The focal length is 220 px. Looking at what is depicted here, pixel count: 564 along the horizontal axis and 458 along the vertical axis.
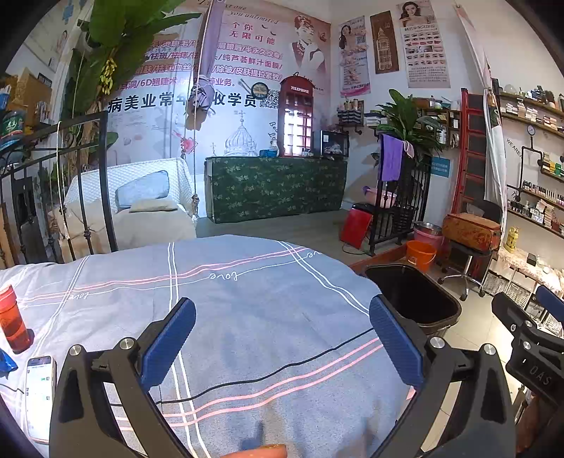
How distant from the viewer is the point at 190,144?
2.263m

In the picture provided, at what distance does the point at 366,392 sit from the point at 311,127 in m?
3.253

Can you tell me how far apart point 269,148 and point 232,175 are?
0.845m

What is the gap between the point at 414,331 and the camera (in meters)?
0.070

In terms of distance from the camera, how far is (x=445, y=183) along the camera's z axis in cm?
181.0

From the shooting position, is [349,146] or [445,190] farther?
[349,146]

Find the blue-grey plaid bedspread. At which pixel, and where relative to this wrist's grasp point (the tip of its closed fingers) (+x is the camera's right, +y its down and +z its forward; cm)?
[247, 299], offset (-6.7, 8.3, 25.7)

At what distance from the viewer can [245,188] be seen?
236.0 centimetres

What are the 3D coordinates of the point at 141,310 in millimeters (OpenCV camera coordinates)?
(-259, 135, 317)

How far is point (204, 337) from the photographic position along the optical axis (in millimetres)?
282

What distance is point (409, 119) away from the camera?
1.735 meters

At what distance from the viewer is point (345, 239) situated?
76.96 inches

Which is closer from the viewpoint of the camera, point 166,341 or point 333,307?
point 166,341

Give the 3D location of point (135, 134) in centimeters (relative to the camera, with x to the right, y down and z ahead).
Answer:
(-170.7, -118.1, 187.0)

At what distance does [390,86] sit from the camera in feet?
6.639

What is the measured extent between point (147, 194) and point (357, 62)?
10.678ft

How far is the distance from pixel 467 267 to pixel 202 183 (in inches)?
118.13

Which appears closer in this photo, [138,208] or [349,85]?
[138,208]
